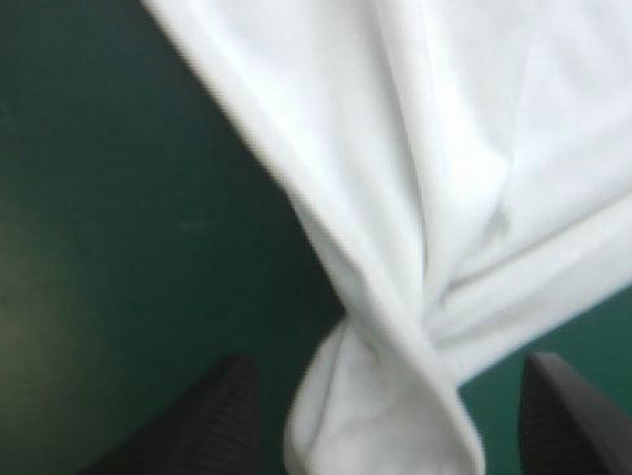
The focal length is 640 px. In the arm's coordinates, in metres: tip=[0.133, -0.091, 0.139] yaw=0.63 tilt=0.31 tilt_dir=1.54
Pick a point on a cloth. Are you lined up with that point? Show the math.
Cloth: at (502, 135)
Spot straight below the gripper: (354, 325)
Error right in the image ≈ 0.044 m
Error up in the image ≈ 0.050 m
Image right, in the arm's axes = (cos(yaw), sin(yaw)) = (cos(0.63), sin(0.63)) = (0.808, 0.589)
Image up, in the arm's axes = (-sin(yaw), cos(yaw)) = (-0.589, 0.808)
Move = error right · image right + error up · image up = 0.044 · (0.808, 0.589) + 0.050 · (-0.589, 0.808) = (0.006, 0.066) m
New position = tip + move = (0.133, -0.091) + (0.006, 0.066) = (0.139, -0.025) m
Distance to move = √(0.006² + 0.066²) = 0.066 m
Lined up (within 0.02 m)? 0.066 ≥ 0.02, so no
